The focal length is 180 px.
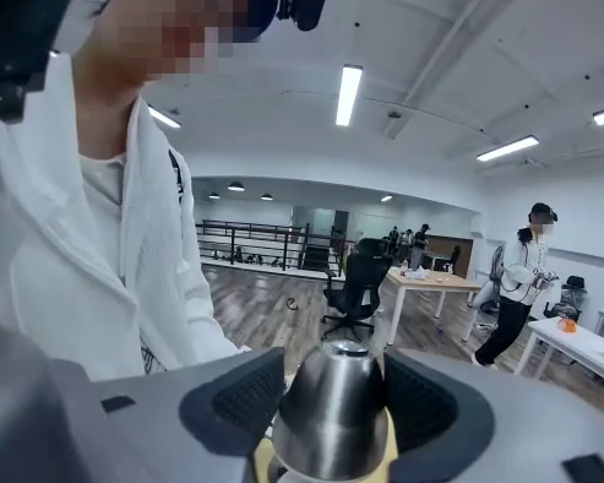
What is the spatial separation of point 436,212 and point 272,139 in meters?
4.976

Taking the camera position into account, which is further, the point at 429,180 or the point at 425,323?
the point at 429,180

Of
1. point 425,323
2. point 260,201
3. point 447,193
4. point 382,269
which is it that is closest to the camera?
point 382,269

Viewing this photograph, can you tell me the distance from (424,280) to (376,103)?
3.182m

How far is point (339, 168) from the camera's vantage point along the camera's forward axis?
389.2cm

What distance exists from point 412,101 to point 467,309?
3940 mm

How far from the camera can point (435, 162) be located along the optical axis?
357.5 cm

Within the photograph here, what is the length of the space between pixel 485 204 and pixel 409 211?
213.9cm

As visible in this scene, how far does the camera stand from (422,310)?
258.6cm

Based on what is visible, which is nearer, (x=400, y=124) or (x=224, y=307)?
(x=224, y=307)

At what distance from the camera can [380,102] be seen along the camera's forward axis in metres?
2.138

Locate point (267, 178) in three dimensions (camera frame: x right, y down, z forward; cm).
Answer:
(-79.1, -142.8, 415.1)

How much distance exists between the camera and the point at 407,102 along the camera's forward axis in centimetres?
239.7

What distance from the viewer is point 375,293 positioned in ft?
5.750

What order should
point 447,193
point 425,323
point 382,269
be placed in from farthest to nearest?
point 447,193 → point 425,323 → point 382,269

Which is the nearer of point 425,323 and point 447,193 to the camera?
point 425,323

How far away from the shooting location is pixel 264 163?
4.056 m

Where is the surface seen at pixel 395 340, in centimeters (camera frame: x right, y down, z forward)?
(106.9, 115.5, 179.9)

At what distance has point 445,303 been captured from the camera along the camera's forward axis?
9.409ft

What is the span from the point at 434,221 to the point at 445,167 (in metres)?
1.795

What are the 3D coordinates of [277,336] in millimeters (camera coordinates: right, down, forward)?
(-292, 1035, 1886)

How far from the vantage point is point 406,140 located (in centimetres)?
361.2

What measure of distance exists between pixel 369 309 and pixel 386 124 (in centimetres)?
376.6
